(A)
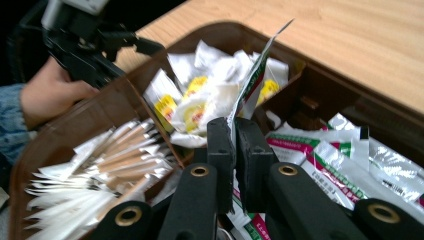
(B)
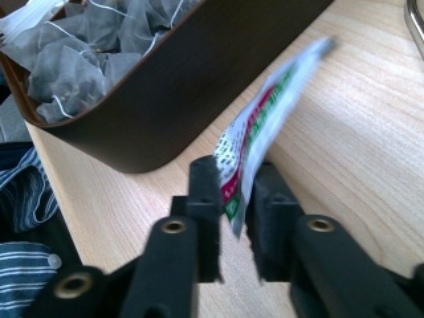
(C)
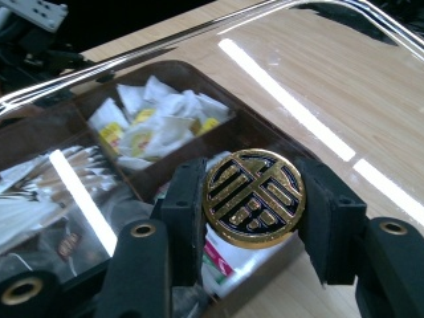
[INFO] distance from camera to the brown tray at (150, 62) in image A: 0.232 m
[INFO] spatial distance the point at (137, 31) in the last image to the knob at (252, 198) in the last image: 0.579 m
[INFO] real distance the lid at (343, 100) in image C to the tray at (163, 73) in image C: 0.225 m
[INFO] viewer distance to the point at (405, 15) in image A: 0.249 m
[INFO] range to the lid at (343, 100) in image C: 0.356 m
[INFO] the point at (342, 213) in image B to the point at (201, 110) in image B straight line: 0.088 m
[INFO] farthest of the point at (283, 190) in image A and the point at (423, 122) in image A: the point at (423, 122) in image A
